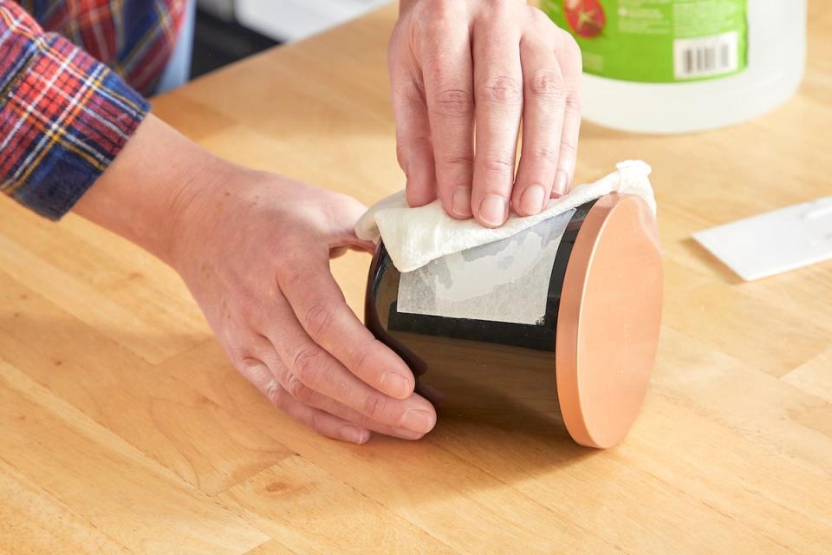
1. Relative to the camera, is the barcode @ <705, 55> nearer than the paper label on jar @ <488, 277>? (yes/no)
No
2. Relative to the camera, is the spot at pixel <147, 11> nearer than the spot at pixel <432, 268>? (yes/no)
No
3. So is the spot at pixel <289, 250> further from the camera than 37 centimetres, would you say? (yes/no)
Yes
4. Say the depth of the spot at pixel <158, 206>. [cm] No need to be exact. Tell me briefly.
76 centimetres or so.
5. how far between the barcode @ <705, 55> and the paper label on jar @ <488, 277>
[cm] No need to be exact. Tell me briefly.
approx 27 centimetres
